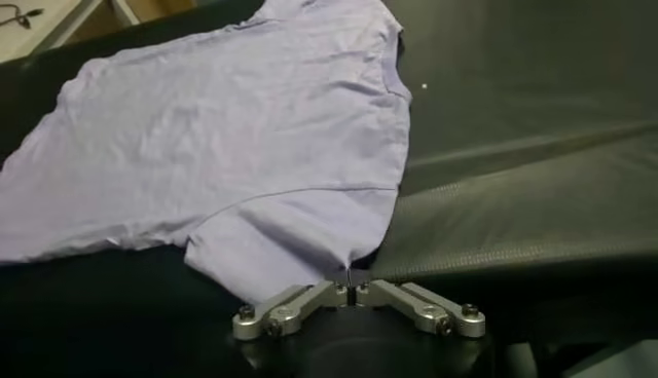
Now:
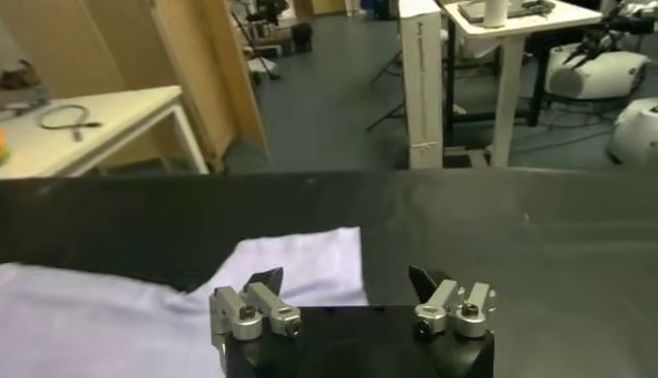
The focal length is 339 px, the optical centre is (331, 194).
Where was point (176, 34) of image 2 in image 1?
out of view
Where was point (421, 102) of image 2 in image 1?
out of view
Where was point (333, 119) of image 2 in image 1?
out of view
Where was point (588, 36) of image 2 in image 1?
out of view
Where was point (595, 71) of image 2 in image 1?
out of view
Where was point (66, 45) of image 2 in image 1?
out of view
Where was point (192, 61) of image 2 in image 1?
out of view
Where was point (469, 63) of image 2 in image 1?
out of view
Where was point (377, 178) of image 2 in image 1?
out of view
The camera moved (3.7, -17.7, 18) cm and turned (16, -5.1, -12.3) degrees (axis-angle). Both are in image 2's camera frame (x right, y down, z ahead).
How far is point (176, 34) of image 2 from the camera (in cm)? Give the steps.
Match in image 1: out of view, so can't triangulate
Depth by eye: about 185.7 cm
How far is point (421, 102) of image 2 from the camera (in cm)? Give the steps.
Match in image 1: out of view, so can't triangulate
Depth by eye: about 113.2 cm
